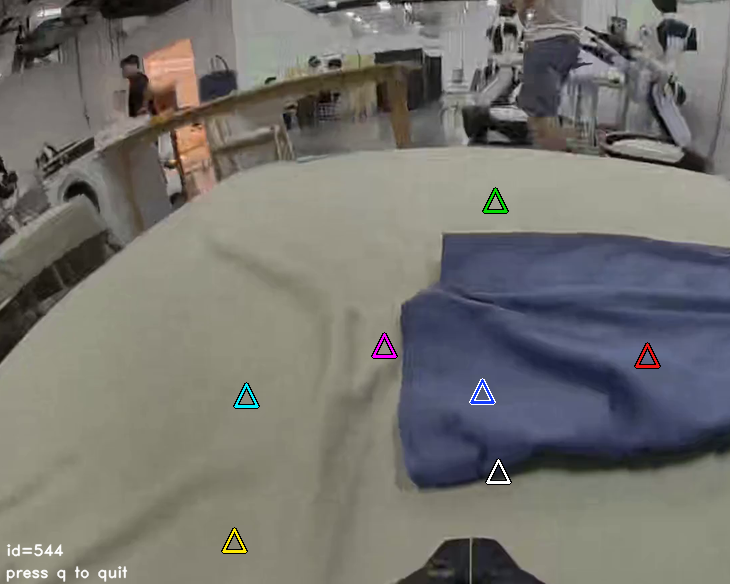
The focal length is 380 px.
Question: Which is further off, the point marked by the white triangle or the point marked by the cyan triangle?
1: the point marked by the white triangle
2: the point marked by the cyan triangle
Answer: 2: the point marked by the cyan triangle

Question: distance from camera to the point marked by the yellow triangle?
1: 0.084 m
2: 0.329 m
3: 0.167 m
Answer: 3: 0.167 m

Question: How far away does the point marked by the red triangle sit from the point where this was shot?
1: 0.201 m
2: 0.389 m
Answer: 1: 0.201 m

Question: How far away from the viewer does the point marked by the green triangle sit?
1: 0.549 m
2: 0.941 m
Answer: 1: 0.549 m

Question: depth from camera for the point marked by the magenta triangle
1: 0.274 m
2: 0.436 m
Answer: 1: 0.274 m

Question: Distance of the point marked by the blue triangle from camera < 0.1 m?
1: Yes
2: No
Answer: 2: No

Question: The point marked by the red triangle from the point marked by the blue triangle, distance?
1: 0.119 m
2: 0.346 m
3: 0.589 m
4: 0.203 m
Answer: 1: 0.119 m

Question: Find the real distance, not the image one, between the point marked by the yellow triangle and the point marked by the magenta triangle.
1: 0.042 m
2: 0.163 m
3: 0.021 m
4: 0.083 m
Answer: 2: 0.163 m

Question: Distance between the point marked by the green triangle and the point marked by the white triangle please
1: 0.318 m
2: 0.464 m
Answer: 2: 0.464 m

